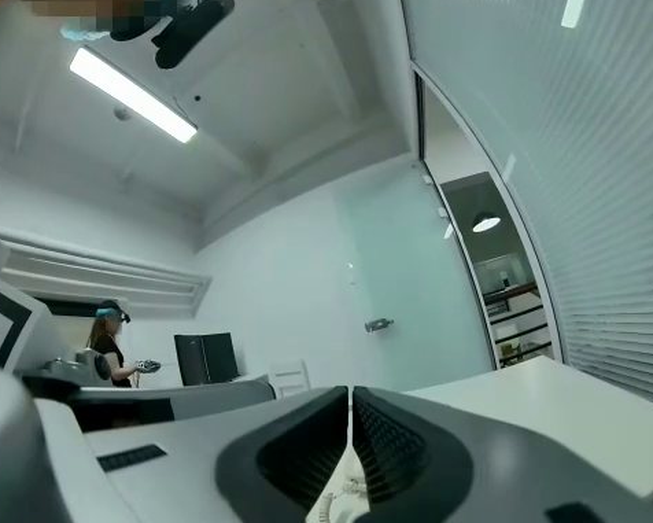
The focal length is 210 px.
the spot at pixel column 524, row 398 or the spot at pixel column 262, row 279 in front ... The spot at pixel column 524, row 398.
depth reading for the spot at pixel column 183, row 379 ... 120 cm.
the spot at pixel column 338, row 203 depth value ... 192 cm.
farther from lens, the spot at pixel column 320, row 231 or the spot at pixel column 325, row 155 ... The spot at pixel column 325, row 155.
